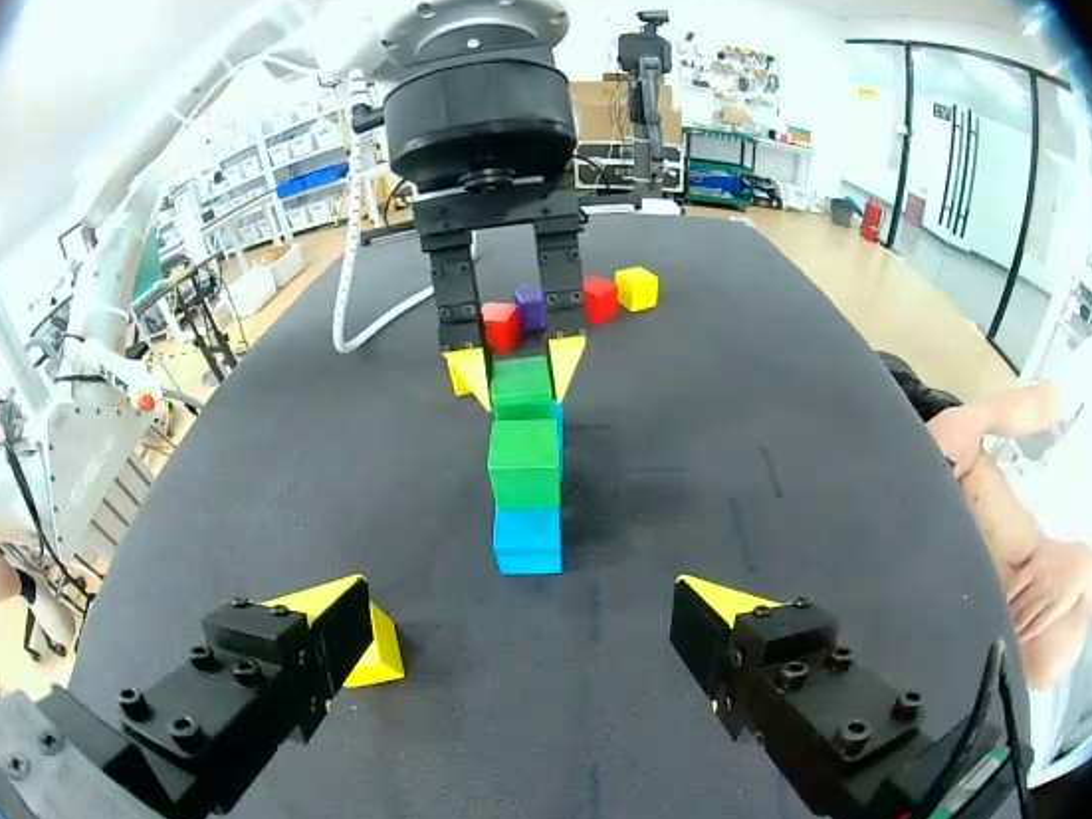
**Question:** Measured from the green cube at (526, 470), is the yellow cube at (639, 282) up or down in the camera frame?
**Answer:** Up

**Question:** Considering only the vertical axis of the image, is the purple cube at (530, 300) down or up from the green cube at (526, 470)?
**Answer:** Up

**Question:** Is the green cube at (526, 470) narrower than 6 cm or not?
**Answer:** Yes

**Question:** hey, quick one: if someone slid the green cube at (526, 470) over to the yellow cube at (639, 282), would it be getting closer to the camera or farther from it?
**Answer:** Farther

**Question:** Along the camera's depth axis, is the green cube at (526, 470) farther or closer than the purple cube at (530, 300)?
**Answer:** Closer

